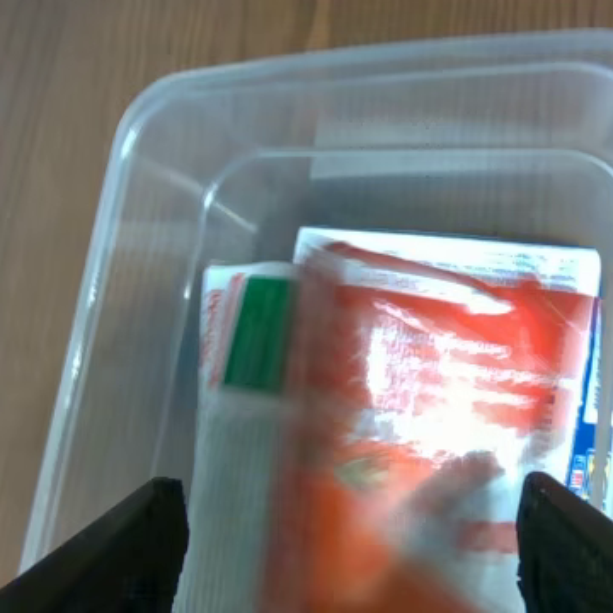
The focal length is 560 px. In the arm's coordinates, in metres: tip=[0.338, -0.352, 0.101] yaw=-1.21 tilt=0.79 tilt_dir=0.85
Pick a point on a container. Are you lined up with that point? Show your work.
Container: pixel (516, 137)
Spot straight below the gripper: (372, 493)
Error right in the image ≈ 0.025 m
Error up in the image ≈ 0.119 m
Image right, in the arm's axes = (cos(yaw), sin(yaw)) = (cos(-1.21), sin(-1.21)) = (0.353, -0.936)
Image up, in the arm's axes = (-sin(yaw), cos(yaw)) = (0.936, 0.353)
Move = error right × image right + error up × image up = 0.025 × (0.353, -0.936) + 0.119 × (0.936, 0.353) = (0.120, 0.019) m
Target = tip + move = (0.338, -0.352) + (0.120, 0.019) = (0.458, -0.333) m
Distance to move = √(0.120² + 0.019²) = 0.121 m
Lined up (within 0.02 m)? 0.121 ≥ 0.02, so no
